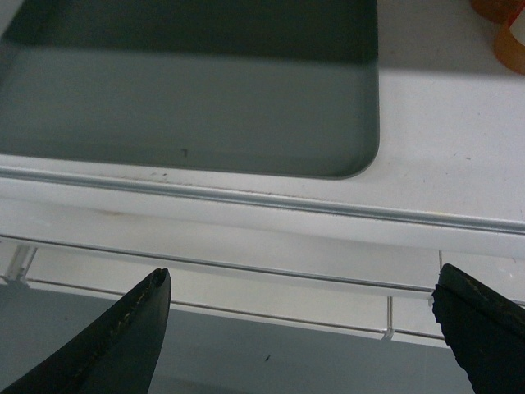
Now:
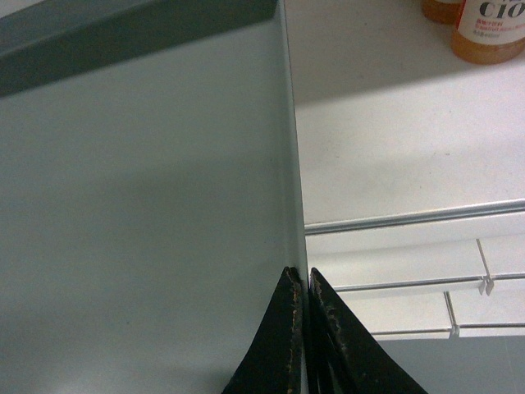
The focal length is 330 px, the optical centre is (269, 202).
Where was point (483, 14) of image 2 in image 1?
out of view
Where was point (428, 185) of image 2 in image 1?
[441, 184]
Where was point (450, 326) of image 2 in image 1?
[386, 328]
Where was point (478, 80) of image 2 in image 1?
[512, 89]
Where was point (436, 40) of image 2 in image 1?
[479, 36]
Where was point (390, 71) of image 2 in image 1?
[425, 54]
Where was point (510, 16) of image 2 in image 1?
out of view
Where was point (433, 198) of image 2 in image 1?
[443, 198]
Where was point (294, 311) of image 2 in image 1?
on the gripper
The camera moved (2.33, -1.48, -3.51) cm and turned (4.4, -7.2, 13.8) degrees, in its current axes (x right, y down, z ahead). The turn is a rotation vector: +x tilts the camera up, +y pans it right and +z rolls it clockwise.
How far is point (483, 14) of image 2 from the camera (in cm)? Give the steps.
Match in image 1: out of view, so can't triangulate
Depth by eye ≈ 25.3 cm
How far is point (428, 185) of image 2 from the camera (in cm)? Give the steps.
Match in image 1: (441, 184)
Lens distortion: small
With the camera's turn undone = (441, 184) rotated by (-4.4, 7.2, -13.8) degrees = (489, 160)
Disparity in x = 489 - 428 = 61 px
Pixels from centre = 489 - 269 = 220 px
Depth = (focal length * move right - pixels from centre * move ahead) / disparity = (330 * 2.33 - 220 * (-3.51)) / 61 = (768.9 - (-772.2)) / 61 = 1541.1 / 61 = 25.3 cm
